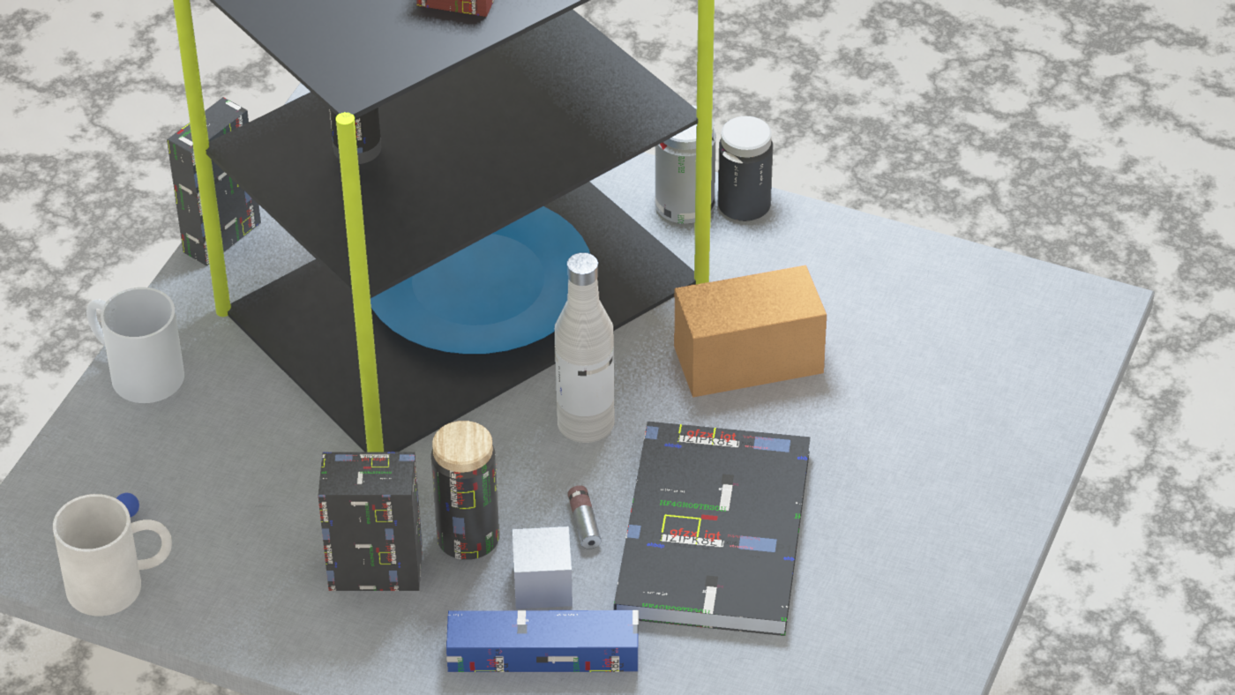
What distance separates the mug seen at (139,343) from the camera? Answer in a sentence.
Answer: The range from the camera to the mug seen at (139,343) is 3.27 m.
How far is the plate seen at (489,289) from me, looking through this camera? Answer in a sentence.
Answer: Along the camera's viewing axis, the plate seen at (489,289) is 3.44 m out.
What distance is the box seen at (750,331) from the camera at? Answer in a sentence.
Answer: The distance between the lens and the box seen at (750,331) is 3.28 m.
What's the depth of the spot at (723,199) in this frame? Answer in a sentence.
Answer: The spot at (723,199) is at a depth of 3.51 m.
